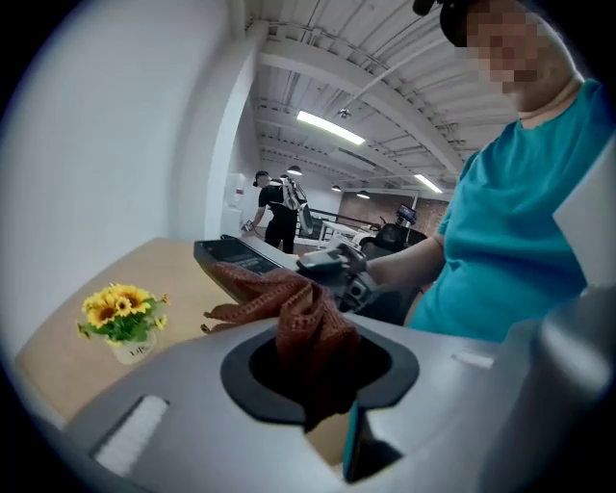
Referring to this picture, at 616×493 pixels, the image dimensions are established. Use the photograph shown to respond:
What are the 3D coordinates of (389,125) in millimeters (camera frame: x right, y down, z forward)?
(1515, -2275, 2134)

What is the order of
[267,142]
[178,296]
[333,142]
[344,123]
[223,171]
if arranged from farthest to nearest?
[267,142] → [333,142] → [344,123] → [223,171] → [178,296]

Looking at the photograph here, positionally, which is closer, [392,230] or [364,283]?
[364,283]

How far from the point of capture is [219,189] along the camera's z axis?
1.28 m

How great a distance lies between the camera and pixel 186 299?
39.3cm

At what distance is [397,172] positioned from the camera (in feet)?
12.69

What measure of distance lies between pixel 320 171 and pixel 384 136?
283.7cm

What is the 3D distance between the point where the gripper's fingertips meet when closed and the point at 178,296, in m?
0.56

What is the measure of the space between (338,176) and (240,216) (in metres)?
4.62

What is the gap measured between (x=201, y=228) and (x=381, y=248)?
4.600 feet

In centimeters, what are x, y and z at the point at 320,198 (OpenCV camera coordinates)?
(35.6, -168.3, 529.8)

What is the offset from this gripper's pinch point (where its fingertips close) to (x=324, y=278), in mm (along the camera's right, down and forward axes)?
(14, 0, 108)

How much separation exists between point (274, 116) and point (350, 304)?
4.07 meters

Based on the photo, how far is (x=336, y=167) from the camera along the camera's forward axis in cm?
482.6

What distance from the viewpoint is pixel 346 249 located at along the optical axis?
10.78 inches

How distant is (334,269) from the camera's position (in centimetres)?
23.1

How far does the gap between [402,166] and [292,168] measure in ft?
11.55

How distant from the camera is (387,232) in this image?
887 mm

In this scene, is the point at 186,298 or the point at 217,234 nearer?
the point at 186,298

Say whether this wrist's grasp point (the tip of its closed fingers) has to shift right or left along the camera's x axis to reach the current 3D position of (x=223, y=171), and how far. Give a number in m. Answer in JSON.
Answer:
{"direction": "left", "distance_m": 0.899}

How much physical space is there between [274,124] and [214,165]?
2.96 m

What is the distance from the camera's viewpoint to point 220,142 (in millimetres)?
971

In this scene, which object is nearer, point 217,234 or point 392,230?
point 392,230

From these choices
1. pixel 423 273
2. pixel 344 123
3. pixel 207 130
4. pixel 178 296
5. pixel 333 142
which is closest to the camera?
pixel 423 273

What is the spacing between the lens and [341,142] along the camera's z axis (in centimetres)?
329.1

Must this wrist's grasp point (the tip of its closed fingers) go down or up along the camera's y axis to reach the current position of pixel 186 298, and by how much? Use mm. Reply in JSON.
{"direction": "down", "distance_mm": 137}

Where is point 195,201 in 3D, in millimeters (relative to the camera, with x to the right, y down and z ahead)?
(-919, -337, 966)
